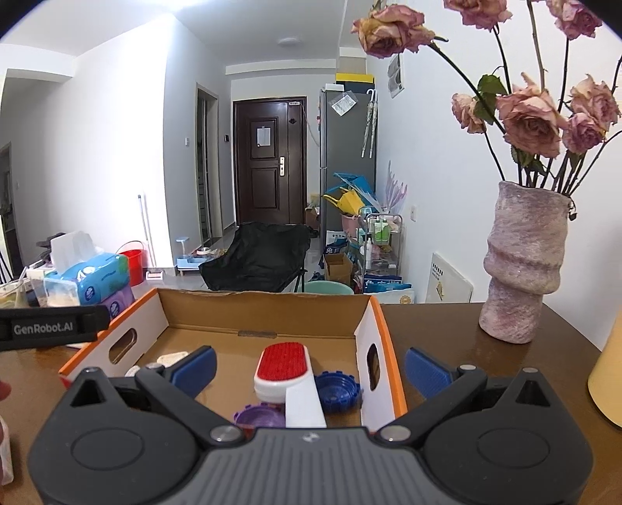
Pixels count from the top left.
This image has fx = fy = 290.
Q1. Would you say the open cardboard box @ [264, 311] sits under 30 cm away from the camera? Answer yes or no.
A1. no

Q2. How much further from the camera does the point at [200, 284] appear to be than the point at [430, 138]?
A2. 114.9 cm

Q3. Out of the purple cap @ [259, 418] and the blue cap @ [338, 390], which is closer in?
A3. the purple cap

